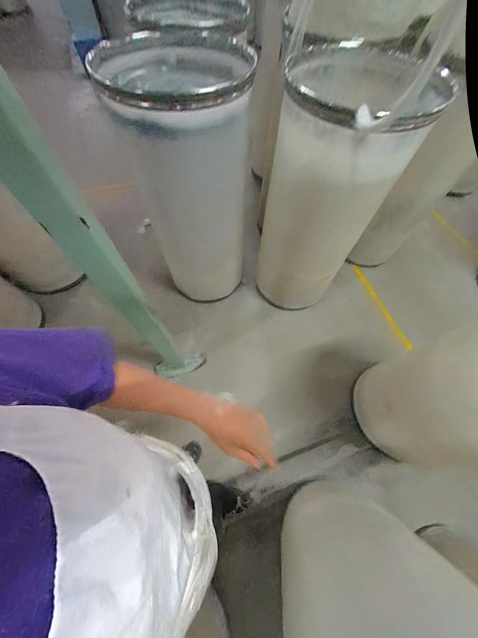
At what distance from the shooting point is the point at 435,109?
2.244ft

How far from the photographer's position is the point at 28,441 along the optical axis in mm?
185

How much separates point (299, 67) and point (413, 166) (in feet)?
2.69

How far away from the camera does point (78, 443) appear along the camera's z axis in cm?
22.0

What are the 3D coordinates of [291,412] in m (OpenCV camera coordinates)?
(0.296, 0.529, 1.304)

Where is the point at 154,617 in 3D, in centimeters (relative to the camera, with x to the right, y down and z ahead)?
(-7.7, 27.0, 20.9)

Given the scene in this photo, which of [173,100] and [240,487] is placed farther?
[240,487]

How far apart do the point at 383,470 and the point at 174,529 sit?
1.32 metres

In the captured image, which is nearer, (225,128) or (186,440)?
(225,128)

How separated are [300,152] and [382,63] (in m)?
0.45

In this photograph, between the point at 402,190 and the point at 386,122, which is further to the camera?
the point at 402,190

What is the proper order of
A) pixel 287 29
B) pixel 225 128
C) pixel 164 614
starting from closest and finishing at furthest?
pixel 164 614
pixel 225 128
pixel 287 29

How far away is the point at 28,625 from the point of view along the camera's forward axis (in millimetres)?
144

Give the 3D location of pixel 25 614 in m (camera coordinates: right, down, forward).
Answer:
(-0.134, 0.185, 0.145)

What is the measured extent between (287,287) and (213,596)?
1.43 metres

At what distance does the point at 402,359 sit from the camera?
1028 millimetres

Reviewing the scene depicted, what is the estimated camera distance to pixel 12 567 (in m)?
0.15

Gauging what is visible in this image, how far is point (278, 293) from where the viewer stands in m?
1.52

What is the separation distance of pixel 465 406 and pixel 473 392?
0.06 metres

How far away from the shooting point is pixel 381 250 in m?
1.72

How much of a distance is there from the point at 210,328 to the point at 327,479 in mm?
1069

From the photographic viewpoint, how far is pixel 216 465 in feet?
3.84

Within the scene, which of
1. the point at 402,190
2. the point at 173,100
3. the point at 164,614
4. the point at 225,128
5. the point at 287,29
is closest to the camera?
the point at 164,614
